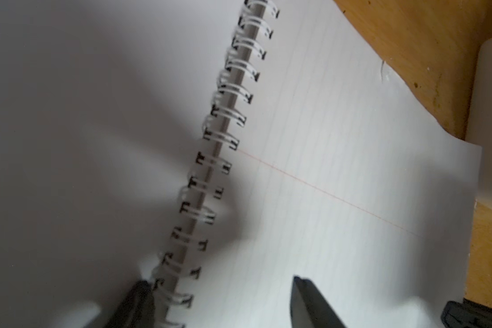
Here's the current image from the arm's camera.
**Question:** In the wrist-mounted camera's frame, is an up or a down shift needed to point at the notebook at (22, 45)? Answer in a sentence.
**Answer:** As shown by the wrist cam, the gripper reaches the notebook at (22, 45) in aim by moving up.

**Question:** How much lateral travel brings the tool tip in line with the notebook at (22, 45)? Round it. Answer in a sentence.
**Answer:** Lining my fingers up with the notebook at (22, 45) takes a sideways move of 5 centimeters to the left.

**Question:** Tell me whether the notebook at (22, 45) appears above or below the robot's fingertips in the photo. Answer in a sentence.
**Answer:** In the photo, the notebook at (22, 45) is above the robot's fingertips.

